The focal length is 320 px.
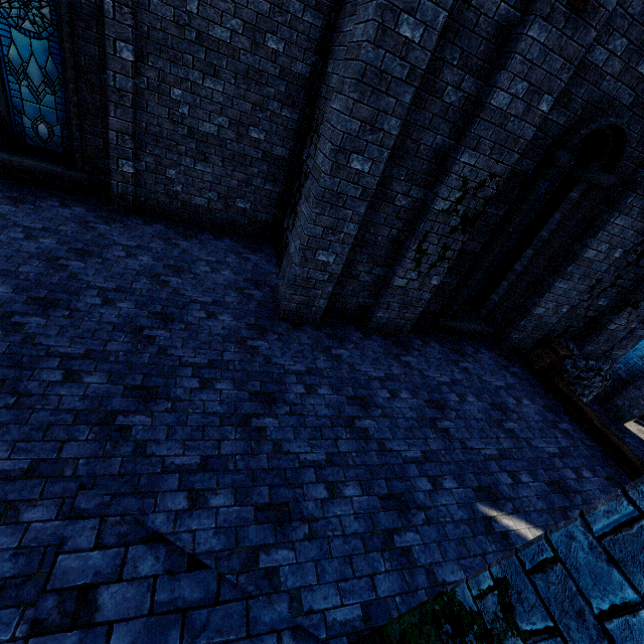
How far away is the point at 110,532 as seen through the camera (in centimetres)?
282

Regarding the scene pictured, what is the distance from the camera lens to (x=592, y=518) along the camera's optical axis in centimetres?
116

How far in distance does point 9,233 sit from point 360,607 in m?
7.33

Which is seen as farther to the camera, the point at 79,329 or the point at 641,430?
the point at 641,430

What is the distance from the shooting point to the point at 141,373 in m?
4.13

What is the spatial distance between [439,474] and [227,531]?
2.87 meters

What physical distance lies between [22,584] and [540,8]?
7.63 meters

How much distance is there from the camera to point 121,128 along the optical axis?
629 centimetres

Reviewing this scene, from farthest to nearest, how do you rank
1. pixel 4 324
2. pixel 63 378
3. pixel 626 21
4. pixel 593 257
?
pixel 593 257, pixel 626 21, pixel 4 324, pixel 63 378

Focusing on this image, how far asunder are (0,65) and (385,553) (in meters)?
9.87

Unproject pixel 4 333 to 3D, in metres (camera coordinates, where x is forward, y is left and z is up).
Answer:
(3.94, 3.88, -0.14)

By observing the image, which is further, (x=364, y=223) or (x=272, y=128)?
(x=272, y=128)

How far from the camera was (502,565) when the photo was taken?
1.45m

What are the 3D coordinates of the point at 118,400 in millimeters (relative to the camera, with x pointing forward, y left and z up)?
(3750, 2373, -920)

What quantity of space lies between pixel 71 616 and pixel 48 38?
332 inches

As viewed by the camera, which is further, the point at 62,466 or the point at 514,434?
the point at 514,434

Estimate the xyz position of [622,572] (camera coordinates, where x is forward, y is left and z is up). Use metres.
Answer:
(1.07, -1.00, -0.83)

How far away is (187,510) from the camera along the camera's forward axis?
312 cm

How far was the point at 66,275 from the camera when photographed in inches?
200

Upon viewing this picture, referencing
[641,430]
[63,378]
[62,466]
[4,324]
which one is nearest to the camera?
[62,466]

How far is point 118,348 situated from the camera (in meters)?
4.32

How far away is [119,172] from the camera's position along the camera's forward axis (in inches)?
265

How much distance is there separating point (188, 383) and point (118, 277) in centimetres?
259
